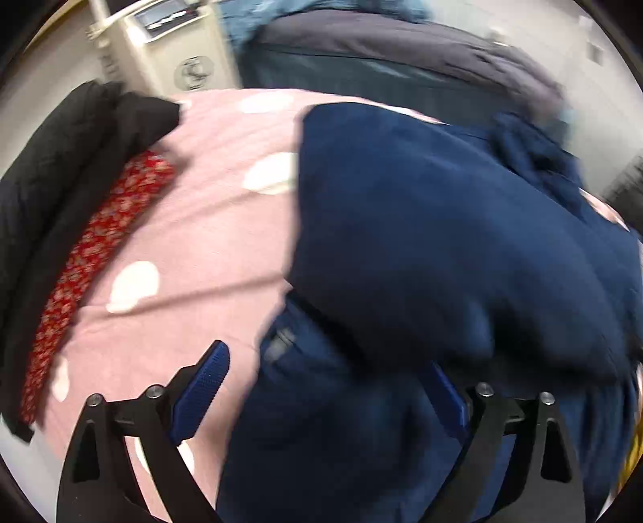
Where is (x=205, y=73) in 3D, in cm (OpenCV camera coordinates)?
(-44.3, -76.5, 64.9)

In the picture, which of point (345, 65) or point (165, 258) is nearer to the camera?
point (165, 258)

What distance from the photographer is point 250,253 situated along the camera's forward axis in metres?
0.210

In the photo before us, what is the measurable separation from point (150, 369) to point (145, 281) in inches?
3.45

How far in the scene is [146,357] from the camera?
0.582 ft

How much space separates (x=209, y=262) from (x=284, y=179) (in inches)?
4.27

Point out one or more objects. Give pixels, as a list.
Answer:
- black coat [60, 169]
- white appliance [168, 52]
- navy padded jacket [422, 241]

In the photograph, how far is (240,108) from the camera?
0.300 metres

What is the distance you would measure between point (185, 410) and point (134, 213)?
0.262m

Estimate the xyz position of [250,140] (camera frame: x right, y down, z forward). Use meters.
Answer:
(-0.085, -0.159, 0.263)

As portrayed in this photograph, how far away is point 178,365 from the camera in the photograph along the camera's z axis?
0.175 meters

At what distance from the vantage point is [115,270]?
213 mm

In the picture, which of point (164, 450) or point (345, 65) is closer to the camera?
point (164, 450)

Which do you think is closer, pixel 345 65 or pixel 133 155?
pixel 133 155

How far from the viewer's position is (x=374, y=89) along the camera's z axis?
68.4cm

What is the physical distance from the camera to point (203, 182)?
9.58 inches

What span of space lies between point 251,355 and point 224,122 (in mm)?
310

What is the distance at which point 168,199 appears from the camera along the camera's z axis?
240 millimetres
